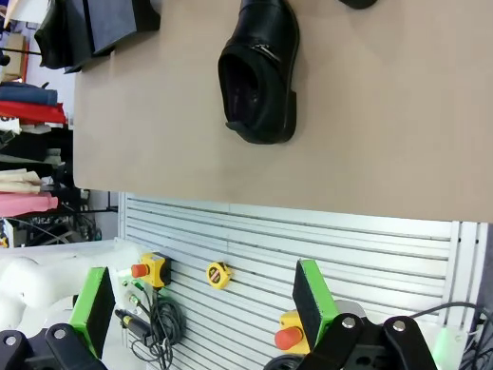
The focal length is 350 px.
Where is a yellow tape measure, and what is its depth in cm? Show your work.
Location: (218, 272)
Edges: (218, 262), (218, 288)
Apparent size = 288 − 262 = 26 px
True size ≈ 6.1 cm
Depth = focal length × true size / apparent size = 350 × 6.1 / 26 = 82.1 cm
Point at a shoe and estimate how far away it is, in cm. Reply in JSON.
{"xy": [259, 53], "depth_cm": 42.9}
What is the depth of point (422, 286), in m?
0.440
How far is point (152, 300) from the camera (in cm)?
95.6
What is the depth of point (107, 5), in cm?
76.0
